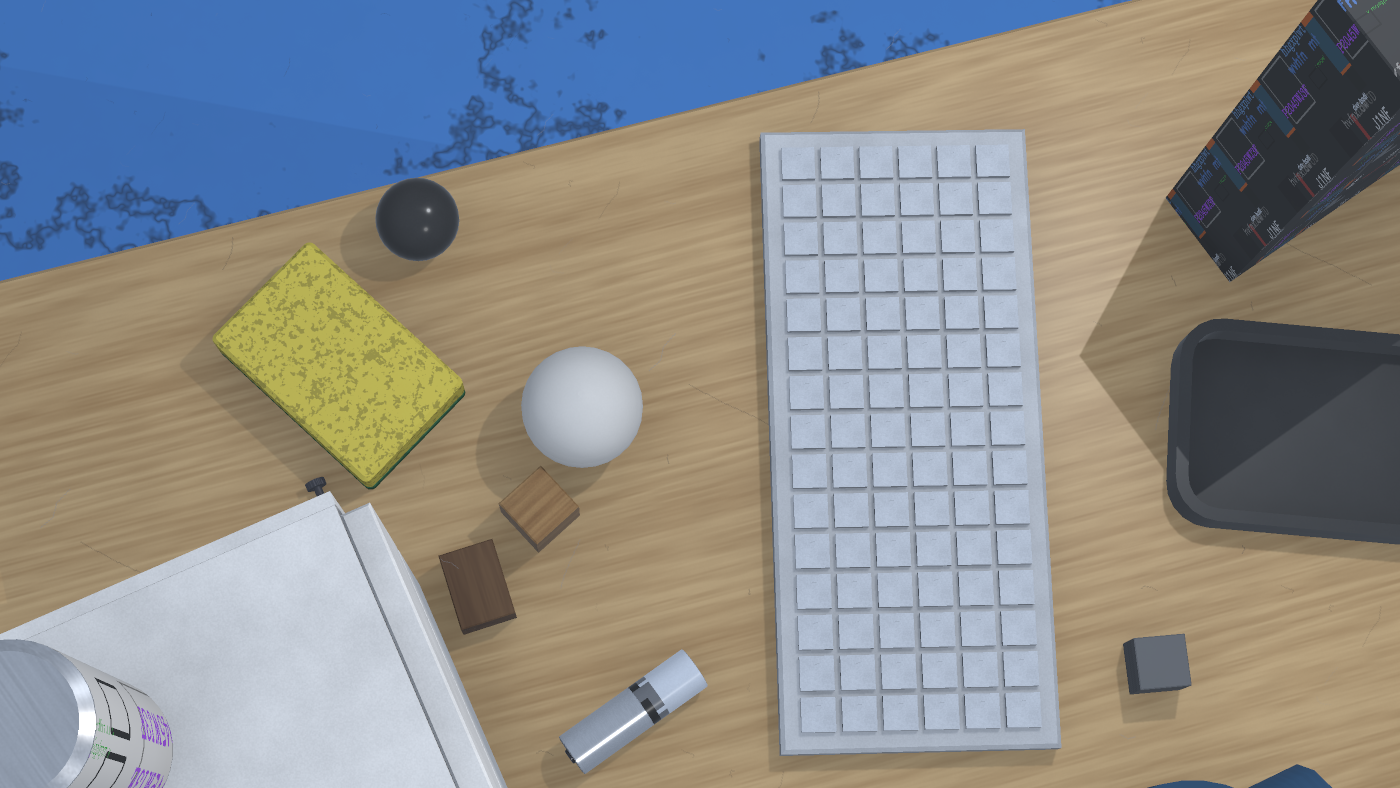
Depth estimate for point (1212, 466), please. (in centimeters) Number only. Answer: 110.8
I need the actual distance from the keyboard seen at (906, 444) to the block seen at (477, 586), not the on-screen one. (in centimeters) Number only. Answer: 21.3
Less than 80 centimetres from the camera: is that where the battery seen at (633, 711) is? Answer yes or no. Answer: No.
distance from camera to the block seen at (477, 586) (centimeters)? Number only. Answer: 106.6
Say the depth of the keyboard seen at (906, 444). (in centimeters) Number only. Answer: 109.3
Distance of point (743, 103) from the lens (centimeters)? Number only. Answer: 114.3
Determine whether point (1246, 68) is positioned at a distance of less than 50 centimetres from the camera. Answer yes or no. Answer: No.
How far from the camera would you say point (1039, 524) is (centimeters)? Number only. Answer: 108.7
